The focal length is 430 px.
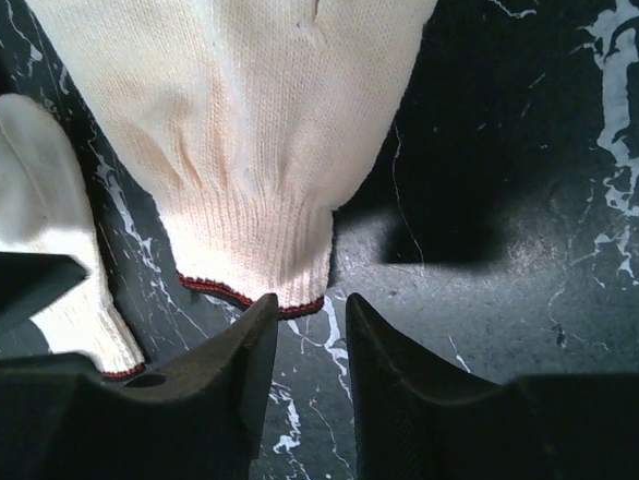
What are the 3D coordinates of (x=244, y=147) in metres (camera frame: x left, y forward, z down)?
(0.024, 0.136, -0.029)

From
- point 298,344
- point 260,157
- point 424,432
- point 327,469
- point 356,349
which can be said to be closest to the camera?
point 424,432

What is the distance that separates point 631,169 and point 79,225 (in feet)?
0.714

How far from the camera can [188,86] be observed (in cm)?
13.7

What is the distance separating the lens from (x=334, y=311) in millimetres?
179

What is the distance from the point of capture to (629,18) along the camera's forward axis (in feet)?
0.339

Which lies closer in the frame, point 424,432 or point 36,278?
point 424,432

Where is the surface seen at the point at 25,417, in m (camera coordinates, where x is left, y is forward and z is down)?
(0.022, 0.031, 0.013)

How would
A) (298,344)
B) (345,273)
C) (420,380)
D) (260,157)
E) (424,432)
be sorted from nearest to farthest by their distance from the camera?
1. (424,432)
2. (420,380)
3. (260,157)
4. (345,273)
5. (298,344)

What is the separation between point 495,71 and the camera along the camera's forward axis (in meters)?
0.119

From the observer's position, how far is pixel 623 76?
10.9 cm

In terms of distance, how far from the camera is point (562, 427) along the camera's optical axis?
31 mm

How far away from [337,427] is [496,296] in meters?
0.111

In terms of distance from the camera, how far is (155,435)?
44mm

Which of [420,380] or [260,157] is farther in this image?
[260,157]

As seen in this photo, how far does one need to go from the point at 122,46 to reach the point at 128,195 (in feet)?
0.252

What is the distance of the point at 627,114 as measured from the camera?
112 millimetres

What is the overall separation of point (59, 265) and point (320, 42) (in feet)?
0.449

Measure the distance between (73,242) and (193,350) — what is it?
0.495ft

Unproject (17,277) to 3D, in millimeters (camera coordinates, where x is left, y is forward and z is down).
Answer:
(120, 167, 15)

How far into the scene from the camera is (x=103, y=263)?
21.9 cm

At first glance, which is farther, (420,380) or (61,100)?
(61,100)

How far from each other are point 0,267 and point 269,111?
0.406 ft
